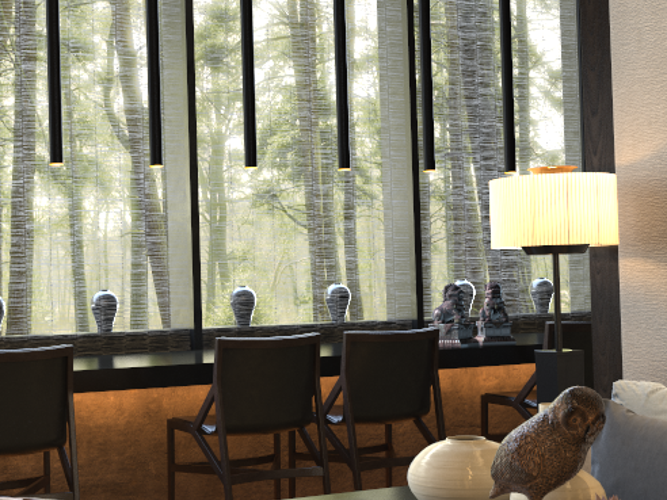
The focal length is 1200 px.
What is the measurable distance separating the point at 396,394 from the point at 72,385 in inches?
56.0

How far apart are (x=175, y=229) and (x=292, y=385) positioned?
2.18 m

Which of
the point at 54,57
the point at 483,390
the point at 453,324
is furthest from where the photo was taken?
the point at 483,390

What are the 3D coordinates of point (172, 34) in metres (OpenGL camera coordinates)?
(-0.93, 1.25, -6.93)

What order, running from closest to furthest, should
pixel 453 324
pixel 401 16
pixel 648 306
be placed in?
pixel 648 306 → pixel 453 324 → pixel 401 16

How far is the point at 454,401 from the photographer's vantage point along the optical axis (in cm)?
611

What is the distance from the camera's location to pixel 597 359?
155 inches

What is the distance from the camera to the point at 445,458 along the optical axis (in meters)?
2.44

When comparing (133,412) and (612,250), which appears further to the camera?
(133,412)

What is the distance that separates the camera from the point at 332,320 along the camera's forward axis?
7354 mm

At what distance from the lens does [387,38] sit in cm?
751

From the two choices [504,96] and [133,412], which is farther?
[504,96]

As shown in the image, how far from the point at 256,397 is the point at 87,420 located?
2.90ft

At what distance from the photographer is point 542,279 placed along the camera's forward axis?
8139mm

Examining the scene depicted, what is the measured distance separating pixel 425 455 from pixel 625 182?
167 cm

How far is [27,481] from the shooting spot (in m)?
4.63

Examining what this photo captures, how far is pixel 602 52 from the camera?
3.93 metres

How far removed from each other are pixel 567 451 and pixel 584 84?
2155 millimetres

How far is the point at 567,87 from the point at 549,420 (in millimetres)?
6734

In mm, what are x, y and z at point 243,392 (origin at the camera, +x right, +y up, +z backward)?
(-356, -560, -4703)

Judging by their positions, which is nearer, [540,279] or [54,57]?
[54,57]

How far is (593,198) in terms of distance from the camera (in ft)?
11.7

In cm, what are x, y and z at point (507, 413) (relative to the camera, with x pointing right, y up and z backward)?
(89, -84, -628)
